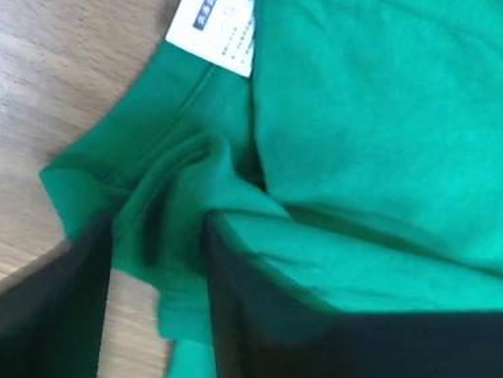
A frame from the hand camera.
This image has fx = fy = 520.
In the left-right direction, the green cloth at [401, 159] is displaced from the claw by 3.4 inches right.
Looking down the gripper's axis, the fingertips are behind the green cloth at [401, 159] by 1.4 inches.
